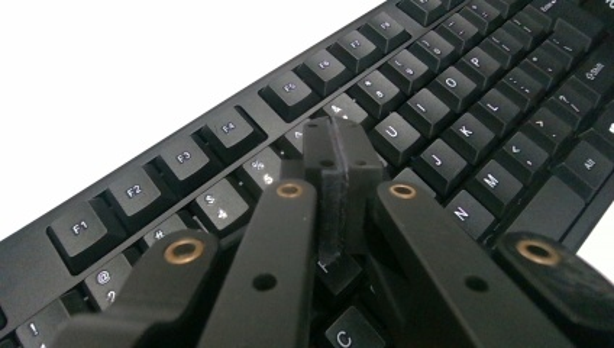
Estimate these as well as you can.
Query: How far back from the lens is the point at 223,45? Answer in cm. Just the number.
Result: 16.0
Query: Estimate, in the real 3D scene, the distance from the point at 7,210 to the point at 481,86. Answer in cm. Just the number.
Result: 19.4
Query: how far the point at 223,45 from the point at 398,226
Answer in cm. Just the number.
Result: 13.6
Query: Now determine: the point at 398,226 or the point at 481,86, which is farther from the camera?
Result: point at 481,86
Query: Guess how far the point at 222,86 is from the lens. Answer in cm. Just the number.
Result: 14.8
Query: Range to the point at 35,312? Answer in cm. Just the number.
Result: 8.9
Query: In the actual world, the point at 427,170 is how far from the point at 35,312? Answer in cm. Just the number.
Result: 13.0
